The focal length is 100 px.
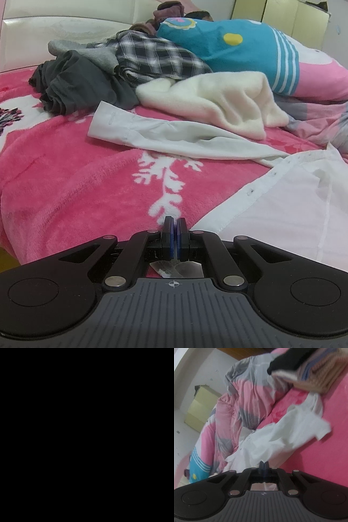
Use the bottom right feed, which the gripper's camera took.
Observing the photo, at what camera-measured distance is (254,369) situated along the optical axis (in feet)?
1.846

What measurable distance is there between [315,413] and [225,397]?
70.9cm

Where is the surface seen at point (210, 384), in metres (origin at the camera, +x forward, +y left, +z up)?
(2.096, 1.293, 1.306)

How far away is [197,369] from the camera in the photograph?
1789 millimetres

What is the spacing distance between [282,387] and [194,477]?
1024 mm

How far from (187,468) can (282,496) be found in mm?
1616

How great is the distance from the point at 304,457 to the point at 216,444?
71.1cm

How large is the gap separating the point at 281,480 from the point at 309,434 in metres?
0.165

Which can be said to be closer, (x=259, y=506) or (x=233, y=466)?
(x=259, y=506)

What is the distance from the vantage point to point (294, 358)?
20.2cm

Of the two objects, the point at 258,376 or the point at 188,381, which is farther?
the point at 188,381

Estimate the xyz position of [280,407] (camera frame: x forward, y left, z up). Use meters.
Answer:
(0.486, -0.095, 0.140)

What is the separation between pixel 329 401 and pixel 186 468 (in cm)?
162.6

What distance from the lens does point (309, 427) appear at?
0.208 metres

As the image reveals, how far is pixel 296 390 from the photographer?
0.440 metres

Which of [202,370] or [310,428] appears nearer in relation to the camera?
[310,428]

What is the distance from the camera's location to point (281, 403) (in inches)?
19.62

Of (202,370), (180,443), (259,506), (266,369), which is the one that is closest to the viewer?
(259,506)

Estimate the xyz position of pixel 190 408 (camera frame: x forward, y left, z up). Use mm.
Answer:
(1900, 1681, 644)

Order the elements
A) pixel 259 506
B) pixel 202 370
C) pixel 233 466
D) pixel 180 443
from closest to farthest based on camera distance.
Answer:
pixel 259 506 < pixel 233 466 < pixel 180 443 < pixel 202 370

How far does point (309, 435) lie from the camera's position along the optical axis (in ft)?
0.662

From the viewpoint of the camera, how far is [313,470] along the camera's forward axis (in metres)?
0.164

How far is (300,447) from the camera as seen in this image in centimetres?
23.1
